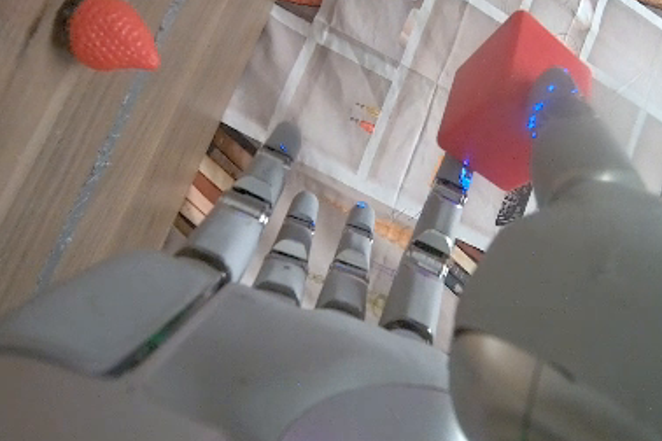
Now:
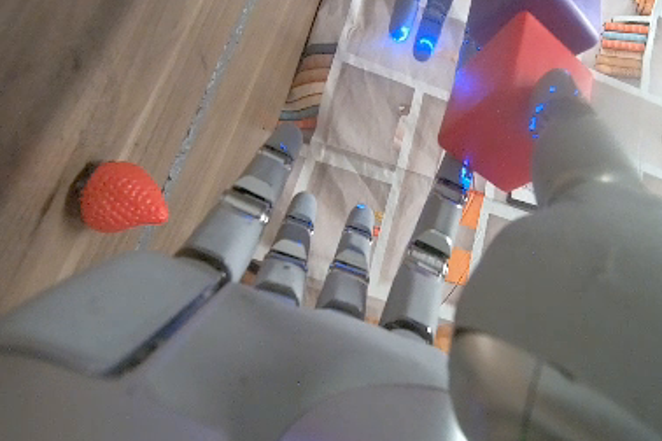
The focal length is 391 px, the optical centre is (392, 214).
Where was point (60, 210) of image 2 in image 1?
[47, 37]
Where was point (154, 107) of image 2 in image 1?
out of view
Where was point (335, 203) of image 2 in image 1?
[332, 93]
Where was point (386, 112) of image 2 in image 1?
[397, 0]
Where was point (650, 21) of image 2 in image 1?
out of view
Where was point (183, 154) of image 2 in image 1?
[176, 5]
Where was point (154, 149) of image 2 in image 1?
out of view
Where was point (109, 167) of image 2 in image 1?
out of view
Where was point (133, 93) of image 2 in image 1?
out of view
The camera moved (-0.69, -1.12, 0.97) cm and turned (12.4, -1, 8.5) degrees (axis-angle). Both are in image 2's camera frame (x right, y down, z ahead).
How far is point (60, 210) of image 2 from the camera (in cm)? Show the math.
Match in image 1: (47, 37)
Lens distortion: small, but non-square pixels can throw off triangulation
Depth ≈ 22.3 cm
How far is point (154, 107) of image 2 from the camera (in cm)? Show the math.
Match in image 1: out of view, so can't triangulate
Depth ≈ 28.7 cm
